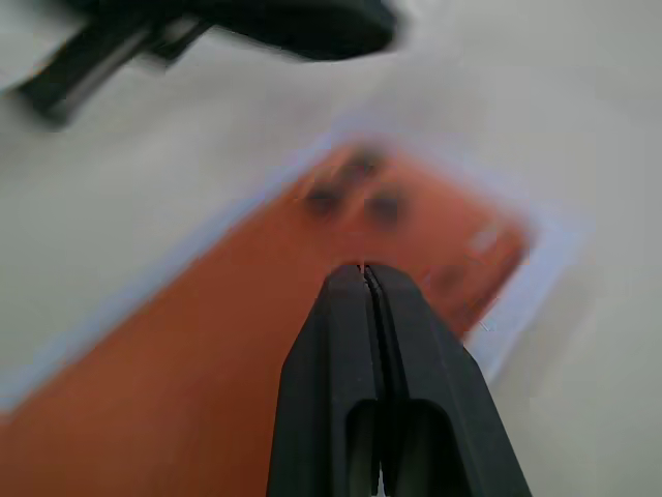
Of the point at (362, 206) and the point at (340, 371), which one is farther from the camera? Return JSON.
=> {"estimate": "point at (362, 206)"}
What depth would a depth sensor at the camera report for the point at (477, 389) (m)? Return JSON.
=> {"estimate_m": 0.06}
depth from camera for the point at (386, 401)
Give it in m. Return JSON.
=> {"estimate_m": 0.06}
Find which of the point at (305, 46) and the point at (411, 367) lies farther from the camera. Return JSON.
=> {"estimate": "point at (305, 46)"}
distance from camera to the point at (86, 58) (m)? Return JSON.
=> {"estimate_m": 0.13}
